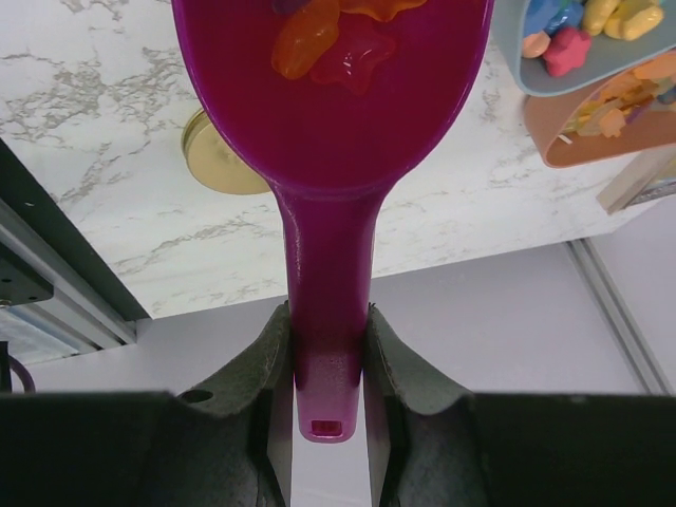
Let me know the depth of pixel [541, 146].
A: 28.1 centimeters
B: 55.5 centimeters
A: 28.1 centimeters

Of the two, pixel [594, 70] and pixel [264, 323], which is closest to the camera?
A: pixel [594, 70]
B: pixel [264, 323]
A: pixel [594, 70]

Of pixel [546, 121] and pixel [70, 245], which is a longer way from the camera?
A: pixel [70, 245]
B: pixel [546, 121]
A: pixel [70, 245]

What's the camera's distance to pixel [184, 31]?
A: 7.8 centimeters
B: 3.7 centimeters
A: 7.8 centimeters

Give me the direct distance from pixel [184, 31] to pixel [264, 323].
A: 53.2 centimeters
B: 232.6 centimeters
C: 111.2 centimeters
A: 53.2 centimeters

